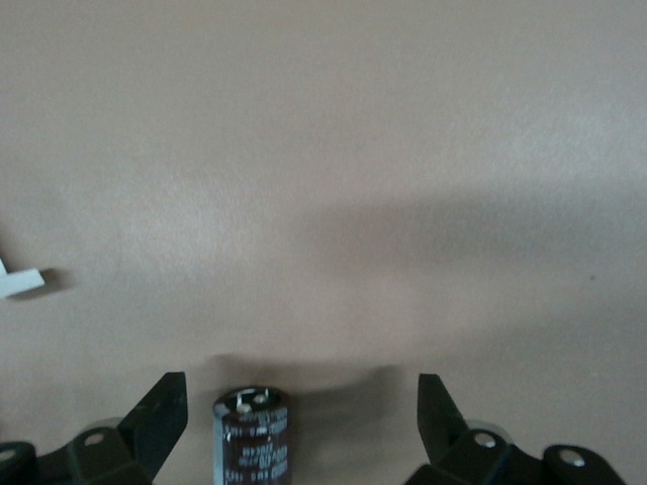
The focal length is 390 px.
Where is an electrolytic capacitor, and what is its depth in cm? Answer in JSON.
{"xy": [252, 434], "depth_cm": 13.6}
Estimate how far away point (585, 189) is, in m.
0.15
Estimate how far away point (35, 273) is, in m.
0.16
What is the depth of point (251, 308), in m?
0.16
